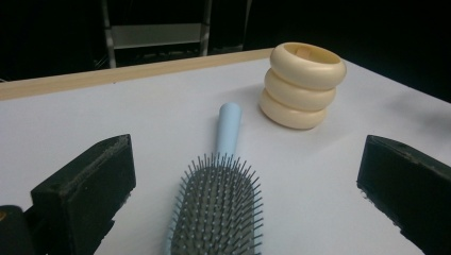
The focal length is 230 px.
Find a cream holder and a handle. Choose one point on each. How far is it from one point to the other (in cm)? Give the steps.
Cream holder: at (305, 72), depth ≈ 28.3 cm
Handle: at (231, 108), depth ≈ 30.1 cm
Offset across the image ≈ 10.1 cm
Depth offset = 30.1 - 28.3 = 1.8 cm
Straight-line distance = √(offset across the image² + depth offset²) = √(10.1² + 1.8²) = 10.3 cm
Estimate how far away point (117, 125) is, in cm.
28.6
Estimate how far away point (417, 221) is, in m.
0.068
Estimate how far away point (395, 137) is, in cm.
36.5
